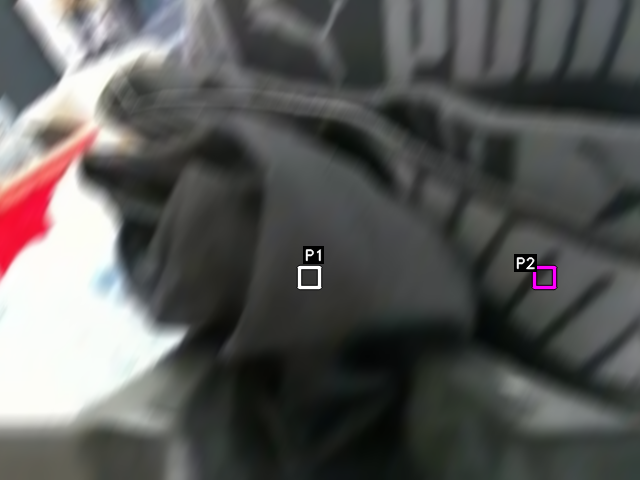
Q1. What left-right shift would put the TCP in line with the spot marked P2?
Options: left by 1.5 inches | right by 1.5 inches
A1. right by 1.5 inches

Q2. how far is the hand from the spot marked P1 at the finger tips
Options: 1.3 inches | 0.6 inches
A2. 1.3 inches

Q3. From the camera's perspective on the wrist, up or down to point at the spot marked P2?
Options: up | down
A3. up

